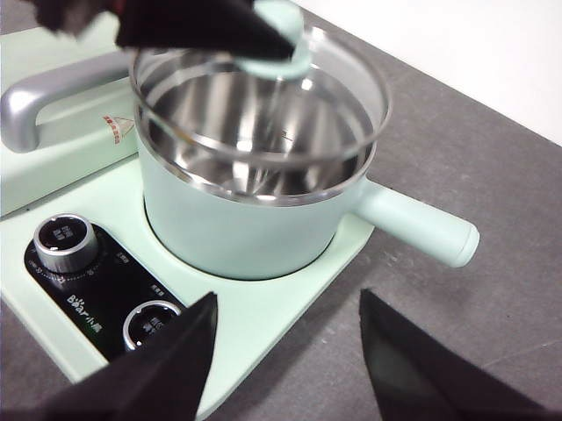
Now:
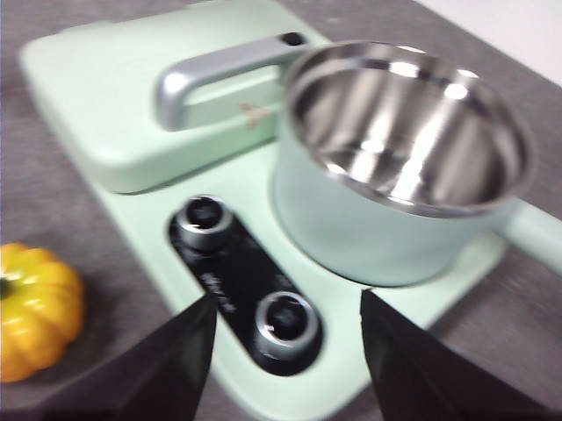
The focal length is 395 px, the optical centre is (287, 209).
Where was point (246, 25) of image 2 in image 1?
[108, 38]
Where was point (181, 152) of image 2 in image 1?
[35, 173]
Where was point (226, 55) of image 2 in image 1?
[72, 70]
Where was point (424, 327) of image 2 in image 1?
[299, 312]
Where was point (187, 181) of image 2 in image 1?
[49, 202]
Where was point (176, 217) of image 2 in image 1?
[33, 242]
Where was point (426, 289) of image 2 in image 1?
[301, 276]
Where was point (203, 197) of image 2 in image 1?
[60, 217]
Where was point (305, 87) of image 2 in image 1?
[155, 98]
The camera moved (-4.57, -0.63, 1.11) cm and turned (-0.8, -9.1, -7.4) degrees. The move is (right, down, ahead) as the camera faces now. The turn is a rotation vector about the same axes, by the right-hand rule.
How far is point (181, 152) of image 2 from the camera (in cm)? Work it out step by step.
Match in image 1: (35, 173)
Lens distortion: small
Without the rotation = (35, 173) rotated by (0.8, 9.1, 7.4) degrees = (122, 145)
Disparity in x = 122 − 181 = -59 px
Pixels from centre = 122 − 287 = -165 px
Depth = (focal length × move right − pixels from centre × move ahead) / disparity = (395 × (-4.57) − (-165) × 1.11) / (-59) = (-1805.15 − (-183.15)) / (-59) = -1622 / (-59) = 27.5 cm
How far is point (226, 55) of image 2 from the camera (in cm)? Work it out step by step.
Match in image 1: (72, 70)
Lens distortion: small
Without the rotation = (72, 70) rotated by (0.8, 9.1, 7.4) degrees = (165, 52)
Disparity in x = 165 − 226 = -61 px
Pixels from centre = 165 − 287 = -122 px
Depth = (focal length × move right − pixels from centre × move ahead) / disparity = (395 × (-4.57) − (-122) × 1.11) / (-61) = (-1805.15 − (-135.42)) / (-61) = -1669.73 / (-61) = 27.4 cm
